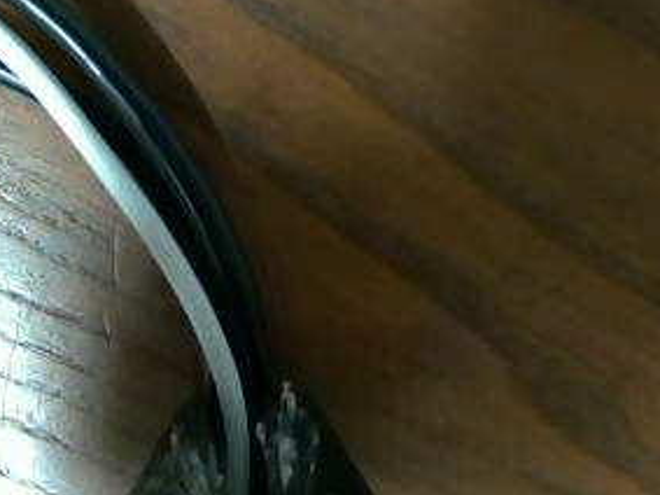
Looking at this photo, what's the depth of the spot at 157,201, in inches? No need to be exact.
It's 3 in away.
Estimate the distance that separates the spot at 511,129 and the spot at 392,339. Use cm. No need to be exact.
Around 3 cm.
